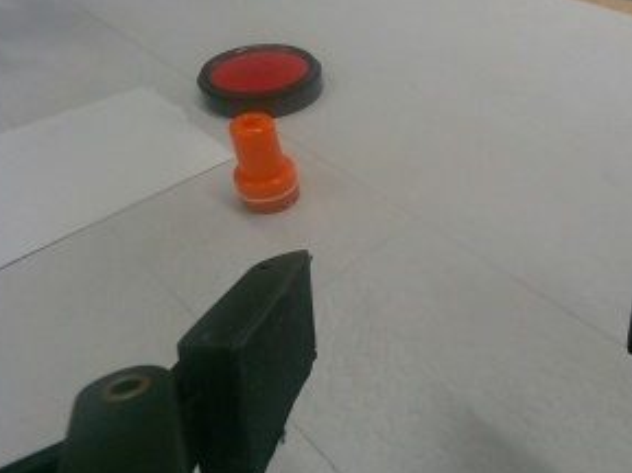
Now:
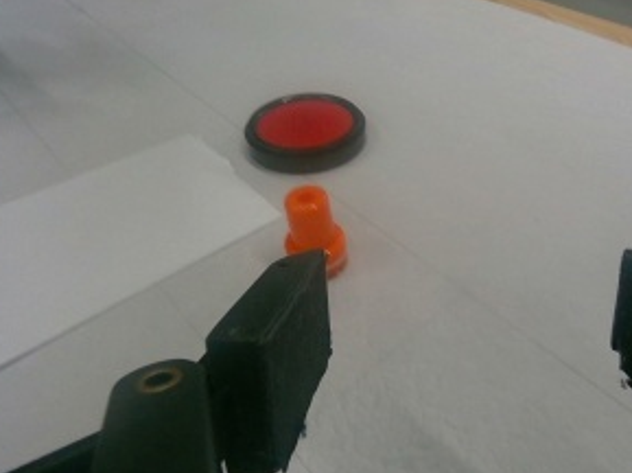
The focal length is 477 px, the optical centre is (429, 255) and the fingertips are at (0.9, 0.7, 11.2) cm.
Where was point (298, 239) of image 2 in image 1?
[245, 169]
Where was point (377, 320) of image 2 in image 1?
[327, 246]
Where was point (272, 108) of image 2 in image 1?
[225, 58]
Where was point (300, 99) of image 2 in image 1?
[255, 50]
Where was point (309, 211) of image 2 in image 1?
[254, 136]
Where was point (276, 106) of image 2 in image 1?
[230, 56]
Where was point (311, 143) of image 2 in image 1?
[264, 87]
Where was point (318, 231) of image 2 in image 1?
[265, 159]
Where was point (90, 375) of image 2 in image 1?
[31, 304]
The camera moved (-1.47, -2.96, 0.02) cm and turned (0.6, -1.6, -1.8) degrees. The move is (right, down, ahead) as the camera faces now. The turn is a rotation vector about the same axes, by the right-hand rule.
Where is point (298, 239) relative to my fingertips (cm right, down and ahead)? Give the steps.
Match in image 1: (245, 169)
Lens distortion: small
Corrected for the turn = (245, 169) rotated by (-0.6, 1.6, 1.8) degrees = (263, 170)
Parallax in y = 170 − 239 = -69 px
Pixels from centre = 170 − 255 = -85 px
Depth = (focal length × move down − pixels from centre × move ahead) / parallax = (477 × (-2.96) − (-85) × 0.02) / (-69) = (-1411.92 − (-1.7)) / (-69) = -1410.22 / (-69) = 20.4 cm
Right of the camera = (x − centre x) × depth / focal length = (298 − 429) × 20.4 / 477 = -5.6 cm
Down from the camera = (y − centre y) × depth / focal length = (239 − 255) × 20.4 / 477 = -0.7 cm
From the fingertips = (right, down, depth) − fingertips = (-5.6, -0.7, 20.4) − (0.9, 0.7, 11.2) = (-6.5, -1.4, 9.2) cm
Between the fingers? no
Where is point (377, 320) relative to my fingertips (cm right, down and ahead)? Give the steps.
Match in image 1: (327, 246)
Lens distortion: small
Corrected for the turn = (327, 246) rotated by (-0.6, 1.6, 1.8) degrees = (341, 248)
Parallax in y = 248 − 320 = -72 px
Pixels from centre = 248 − 255 = -7 px
Depth = (focal length × move down − pixels from centre × move ahead) / parallax = (477 × (-2.96) − (-7) × 0.02) / (-72) = (-1411.92 − (-0.14)) / (-72) = -1411.78 / (-72) = 19.6 cm
Right of the camera = (x − centre x) × depth / focal length = (377 − 429) × 19.6 / 477 = -2.1 cm
Down from the camera = (y − centre y) × depth / focal length = (320 − 255) × 19.6 / 477 = 2.7 cm
From the fingertips = (right, down, depth) − fingertips = (-2.1, 2.7, 19.6) − (0.9, 0.7, 11.2) = (-3.0, 2.0, 8.4) cm
Between the fingers? no
